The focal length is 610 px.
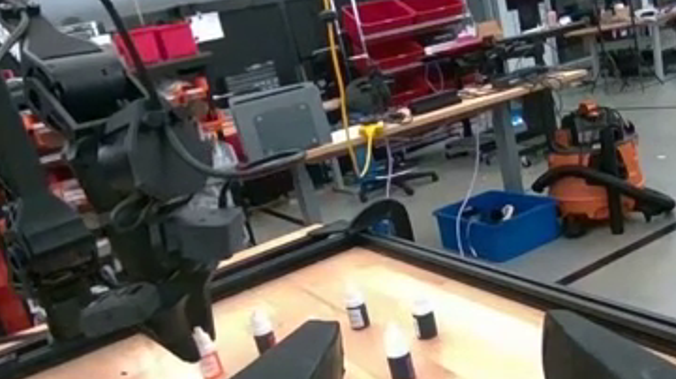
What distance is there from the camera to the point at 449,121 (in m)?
2.854

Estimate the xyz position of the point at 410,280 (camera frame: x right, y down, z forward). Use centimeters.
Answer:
(8.1, 10.1, 66.0)

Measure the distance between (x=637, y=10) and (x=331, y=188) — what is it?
3.386 metres

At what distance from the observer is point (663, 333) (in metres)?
0.406

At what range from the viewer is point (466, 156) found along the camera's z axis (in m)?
4.662

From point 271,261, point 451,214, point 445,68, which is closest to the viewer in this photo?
point 271,261

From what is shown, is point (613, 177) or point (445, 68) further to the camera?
point (445, 68)

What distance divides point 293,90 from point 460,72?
83.97 inches

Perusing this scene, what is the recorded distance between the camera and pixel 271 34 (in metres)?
4.570

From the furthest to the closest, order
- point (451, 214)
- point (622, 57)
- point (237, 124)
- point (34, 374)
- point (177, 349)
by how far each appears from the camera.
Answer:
point (622, 57), point (451, 214), point (237, 124), point (34, 374), point (177, 349)

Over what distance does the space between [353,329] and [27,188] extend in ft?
1.208

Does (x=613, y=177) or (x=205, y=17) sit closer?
(x=613, y=177)

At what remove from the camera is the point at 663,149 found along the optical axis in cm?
394.7

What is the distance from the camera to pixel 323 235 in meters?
0.858

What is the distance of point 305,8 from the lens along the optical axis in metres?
4.699

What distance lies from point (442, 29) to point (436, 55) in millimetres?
640

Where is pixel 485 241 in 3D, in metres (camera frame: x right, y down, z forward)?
(0.696, 0.244, 2.792)

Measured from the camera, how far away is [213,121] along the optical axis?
2487 mm

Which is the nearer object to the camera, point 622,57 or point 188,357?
point 188,357

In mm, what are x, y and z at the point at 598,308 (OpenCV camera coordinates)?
(208, 95, 463)

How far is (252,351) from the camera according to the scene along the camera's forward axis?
0.596m

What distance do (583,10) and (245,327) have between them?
527.6 centimetres

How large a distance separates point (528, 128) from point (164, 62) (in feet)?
7.352
